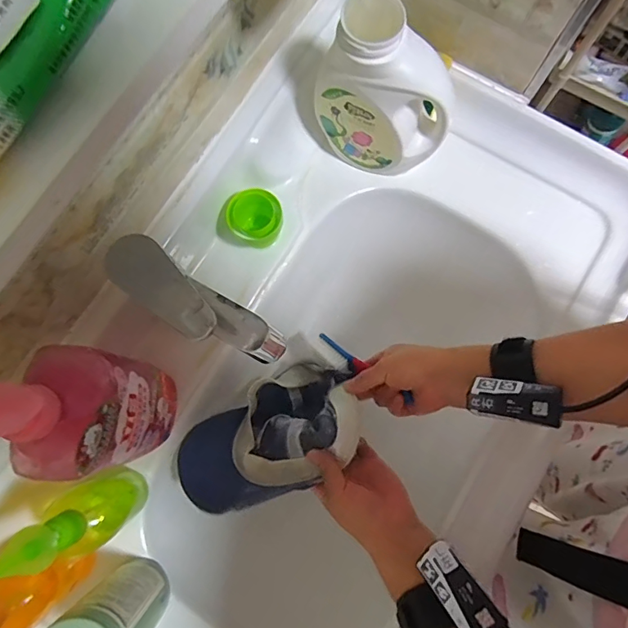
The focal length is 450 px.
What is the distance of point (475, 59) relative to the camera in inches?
20.51

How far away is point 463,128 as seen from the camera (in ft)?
1.825

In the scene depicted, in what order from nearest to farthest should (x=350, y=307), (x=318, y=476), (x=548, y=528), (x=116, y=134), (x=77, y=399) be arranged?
1. (x=116, y=134)
2. (x=77, y=399)
3. (x=318, y=476)
4. (x=548, y=528)
5. (x=350, y=307)

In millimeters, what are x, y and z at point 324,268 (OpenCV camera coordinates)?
(16, -66, 660)

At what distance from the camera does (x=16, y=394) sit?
244 millimetres

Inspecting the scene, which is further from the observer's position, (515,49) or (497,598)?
(497,598)

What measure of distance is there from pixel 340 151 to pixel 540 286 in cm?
28.8

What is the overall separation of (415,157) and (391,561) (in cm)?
41.8

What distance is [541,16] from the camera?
0.438 meters

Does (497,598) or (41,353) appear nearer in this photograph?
(41,353)

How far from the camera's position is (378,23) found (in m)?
0.401

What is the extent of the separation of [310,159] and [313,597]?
20.50 inches

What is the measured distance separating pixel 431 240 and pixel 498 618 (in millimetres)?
412

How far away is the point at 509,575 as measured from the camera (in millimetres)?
536

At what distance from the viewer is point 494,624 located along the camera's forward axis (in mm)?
331

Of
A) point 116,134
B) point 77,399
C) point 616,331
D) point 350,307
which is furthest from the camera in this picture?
point 350,307

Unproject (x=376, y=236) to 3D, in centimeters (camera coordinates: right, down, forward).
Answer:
(8.6, -10.6, 61.8)

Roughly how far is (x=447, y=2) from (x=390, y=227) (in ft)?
0.819

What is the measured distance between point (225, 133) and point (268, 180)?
2.97 inches

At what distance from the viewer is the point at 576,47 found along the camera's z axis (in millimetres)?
829

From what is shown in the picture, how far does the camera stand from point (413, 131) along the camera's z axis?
1.643 ft

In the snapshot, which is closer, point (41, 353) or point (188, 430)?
point (41, 353)

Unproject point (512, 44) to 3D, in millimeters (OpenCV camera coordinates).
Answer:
(209, -284, 479)
